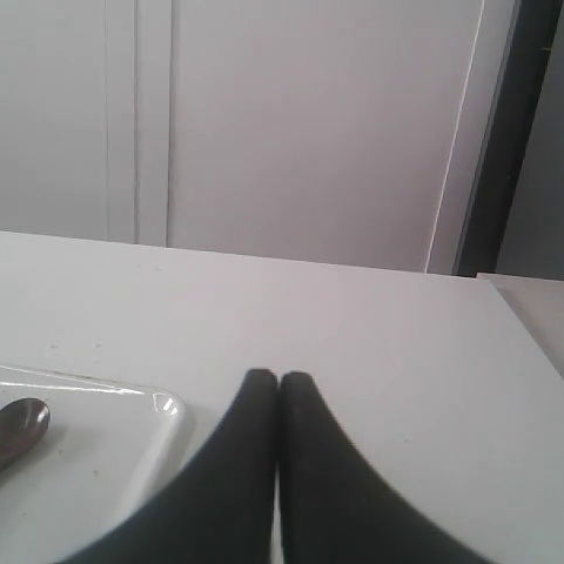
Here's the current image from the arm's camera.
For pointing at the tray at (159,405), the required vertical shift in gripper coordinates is down.
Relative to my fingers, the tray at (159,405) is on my left.
